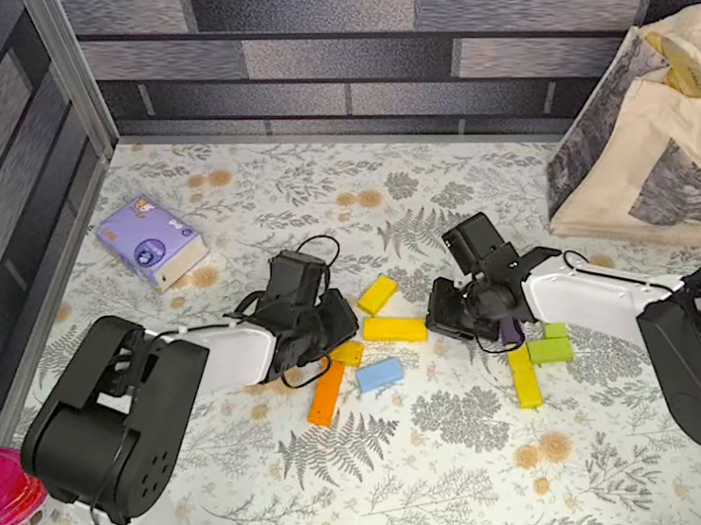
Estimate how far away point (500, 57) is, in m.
1.146
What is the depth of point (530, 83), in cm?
119.4
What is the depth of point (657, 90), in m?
0.902
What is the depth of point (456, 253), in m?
0.841
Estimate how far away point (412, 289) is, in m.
1.039
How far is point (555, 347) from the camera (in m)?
0.973
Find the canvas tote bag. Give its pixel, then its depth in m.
(691, 125), 0.889 m
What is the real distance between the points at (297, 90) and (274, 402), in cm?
53.9
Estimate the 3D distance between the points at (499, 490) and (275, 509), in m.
0.278
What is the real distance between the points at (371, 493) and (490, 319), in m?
0.261
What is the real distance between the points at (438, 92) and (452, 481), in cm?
64.3
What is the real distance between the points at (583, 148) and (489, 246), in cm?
37.9
